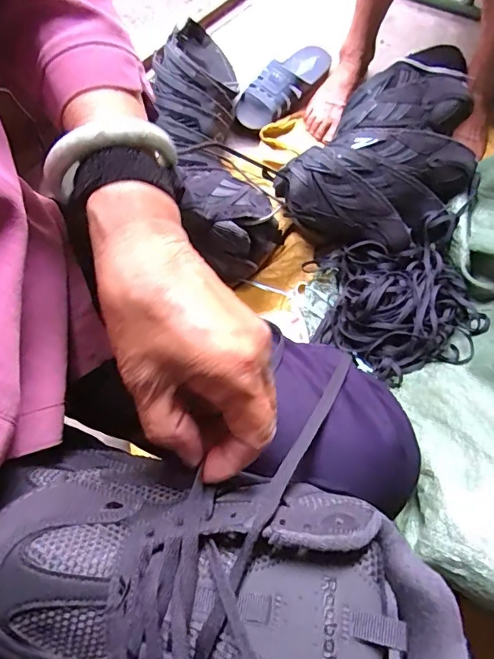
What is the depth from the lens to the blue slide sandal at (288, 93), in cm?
91.9
